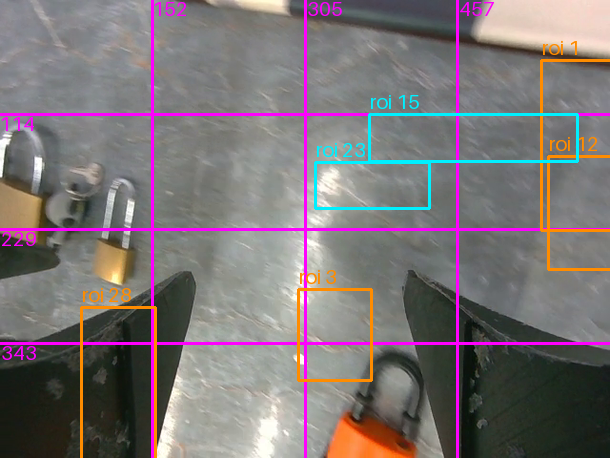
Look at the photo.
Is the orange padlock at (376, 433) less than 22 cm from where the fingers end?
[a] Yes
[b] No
[a]
